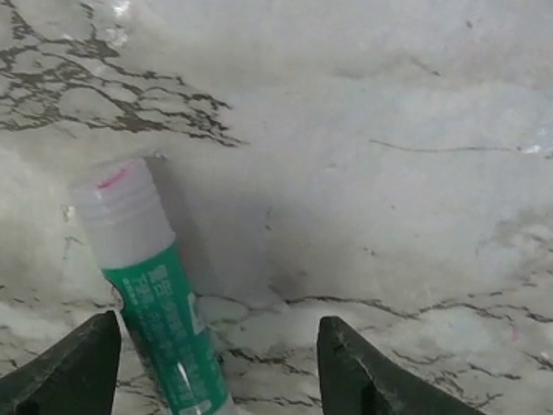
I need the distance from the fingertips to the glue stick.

About 1.4 centimeters.

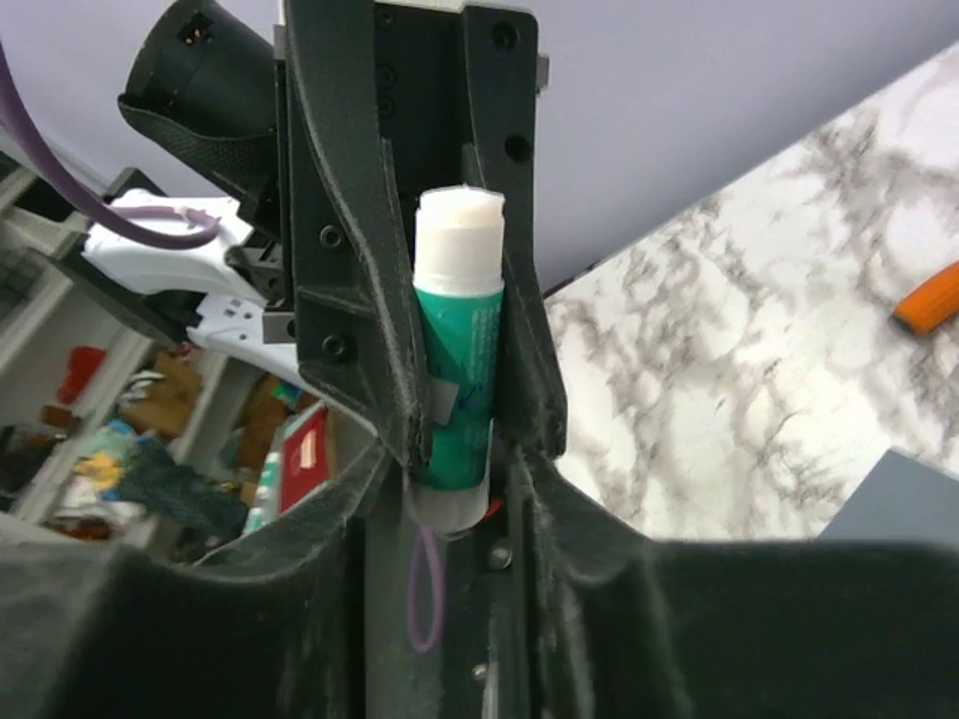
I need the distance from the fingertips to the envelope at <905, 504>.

About 34.2 centimeters.

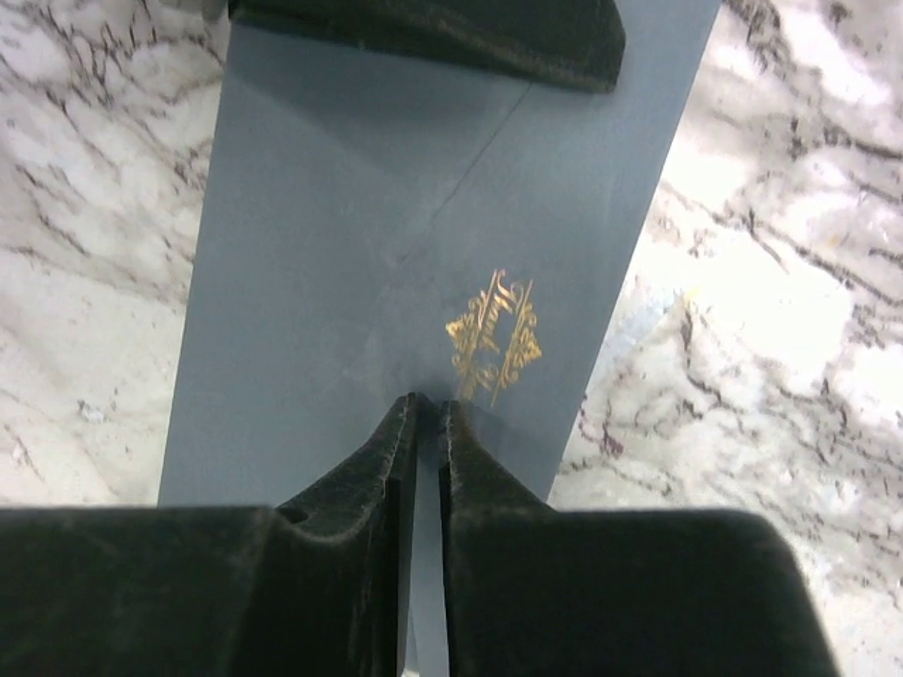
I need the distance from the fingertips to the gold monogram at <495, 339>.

About 2.6 centimeters.

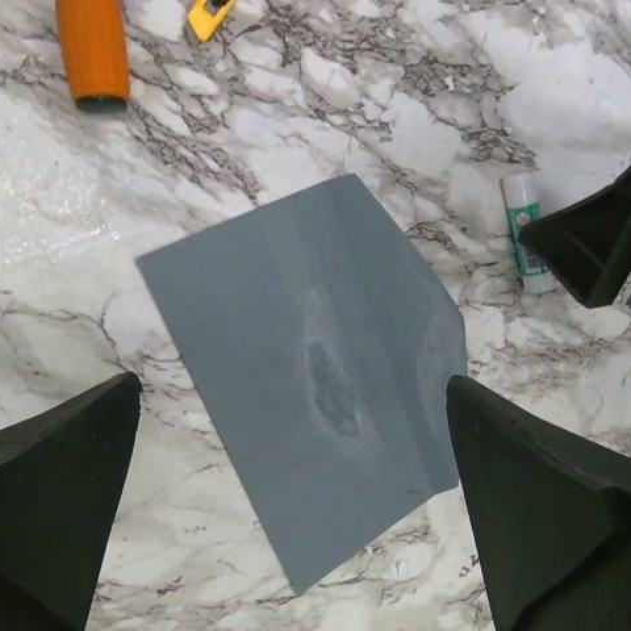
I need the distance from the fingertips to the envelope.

About 14.7 centimeters.

